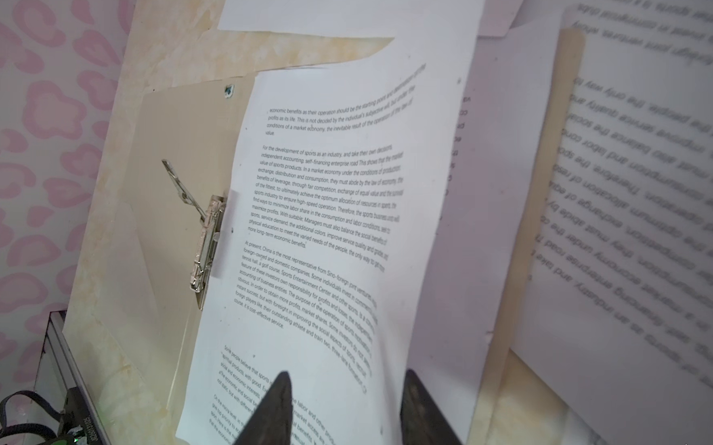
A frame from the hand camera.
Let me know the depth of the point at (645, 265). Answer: about 10.4cm
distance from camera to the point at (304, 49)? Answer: about 21.5cm
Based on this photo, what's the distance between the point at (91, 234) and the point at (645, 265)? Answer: about 63.9cm
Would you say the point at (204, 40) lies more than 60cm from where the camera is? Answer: nope
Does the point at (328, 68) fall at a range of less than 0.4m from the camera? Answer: yep
